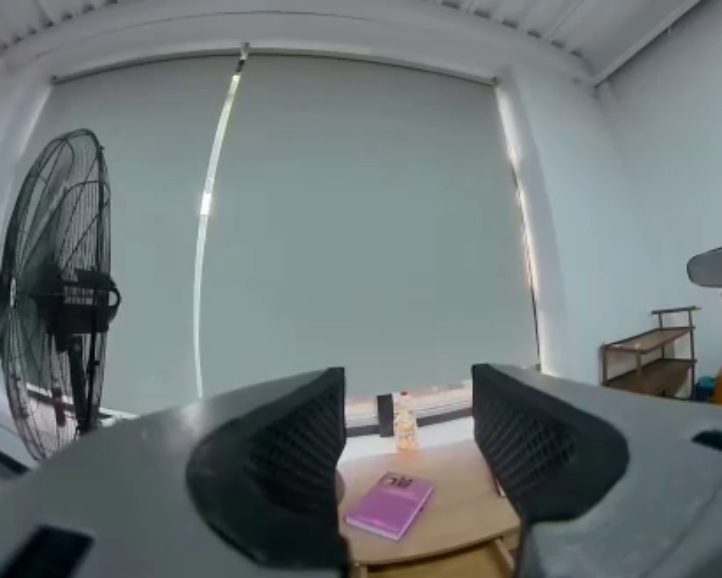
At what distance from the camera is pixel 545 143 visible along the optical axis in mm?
1204

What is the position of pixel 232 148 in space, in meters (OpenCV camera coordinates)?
(-0.686, -0.691, 1.206)

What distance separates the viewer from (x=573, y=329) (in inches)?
44.90

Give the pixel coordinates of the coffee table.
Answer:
(459, 522)

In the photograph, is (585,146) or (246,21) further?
(585,146)

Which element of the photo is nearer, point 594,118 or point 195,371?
point 195,371

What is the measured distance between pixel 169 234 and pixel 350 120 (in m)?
1.100

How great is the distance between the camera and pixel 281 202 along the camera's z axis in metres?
1.220

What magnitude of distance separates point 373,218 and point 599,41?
2.414 metres

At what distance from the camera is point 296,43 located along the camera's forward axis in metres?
1.216

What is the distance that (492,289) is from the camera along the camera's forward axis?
1.314 m

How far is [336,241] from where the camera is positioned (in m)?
1.237

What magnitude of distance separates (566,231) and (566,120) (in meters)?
0.906

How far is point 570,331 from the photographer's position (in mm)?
1136

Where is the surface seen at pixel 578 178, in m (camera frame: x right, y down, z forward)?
(1.368, -0.668, 1.219)

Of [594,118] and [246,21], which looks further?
[594,118]

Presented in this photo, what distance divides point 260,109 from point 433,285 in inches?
52.33

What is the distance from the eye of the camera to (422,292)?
126.8 centimetres
